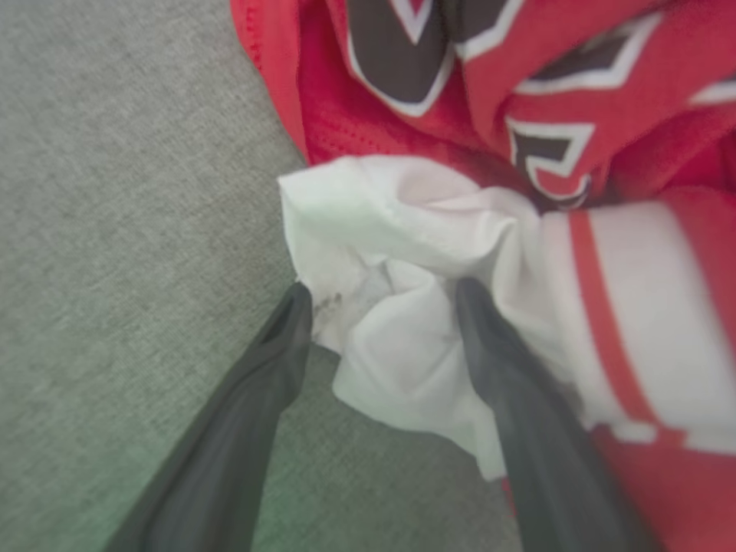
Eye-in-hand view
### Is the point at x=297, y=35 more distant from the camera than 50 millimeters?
yes

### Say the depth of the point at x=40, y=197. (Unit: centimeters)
10 centimeters

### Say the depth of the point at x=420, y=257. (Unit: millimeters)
90 millimeters

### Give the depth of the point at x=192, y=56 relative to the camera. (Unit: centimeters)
10 centimeters

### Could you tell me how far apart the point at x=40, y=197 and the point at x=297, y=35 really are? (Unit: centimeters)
7 centimeters

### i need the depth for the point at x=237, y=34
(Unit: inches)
4 inches

